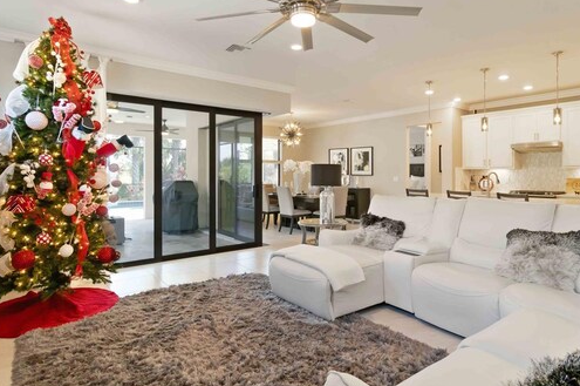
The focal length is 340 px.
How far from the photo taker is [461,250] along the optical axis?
306 centimetres

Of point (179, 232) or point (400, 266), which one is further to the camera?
point (179, 232)

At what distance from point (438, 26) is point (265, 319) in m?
3.26

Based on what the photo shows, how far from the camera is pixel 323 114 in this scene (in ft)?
28.0

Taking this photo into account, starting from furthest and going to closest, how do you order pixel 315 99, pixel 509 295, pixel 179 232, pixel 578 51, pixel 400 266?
pixel 315 99 > pixel 179 232 > pixel 578 51 > pixel 400 266 > pixel 509 295

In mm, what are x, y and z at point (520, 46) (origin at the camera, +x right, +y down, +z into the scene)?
(2732, -1735, 3846)

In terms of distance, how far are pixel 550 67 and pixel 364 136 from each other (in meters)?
4.54

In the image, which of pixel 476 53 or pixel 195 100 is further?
pixel 195 100

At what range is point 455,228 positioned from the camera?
327cm

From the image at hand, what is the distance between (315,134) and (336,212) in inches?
150

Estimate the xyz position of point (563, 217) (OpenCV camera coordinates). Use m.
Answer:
(2.17, 0.19, 2.63)

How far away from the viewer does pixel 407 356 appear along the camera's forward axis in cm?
226

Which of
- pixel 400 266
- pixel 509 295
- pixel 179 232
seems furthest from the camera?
pixel 179 232

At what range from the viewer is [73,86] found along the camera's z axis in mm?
2982

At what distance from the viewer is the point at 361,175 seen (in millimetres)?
8950

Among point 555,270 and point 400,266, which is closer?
point 555,270

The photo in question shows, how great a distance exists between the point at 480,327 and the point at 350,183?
6.78 m

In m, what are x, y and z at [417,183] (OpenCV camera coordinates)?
(3.08, -0.24, 8.04)

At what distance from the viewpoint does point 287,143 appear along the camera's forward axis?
8.77 meters

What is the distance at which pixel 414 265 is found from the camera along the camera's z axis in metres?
2.99

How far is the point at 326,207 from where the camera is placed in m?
4.41

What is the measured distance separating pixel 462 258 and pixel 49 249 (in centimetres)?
358

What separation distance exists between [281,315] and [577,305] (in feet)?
6.81
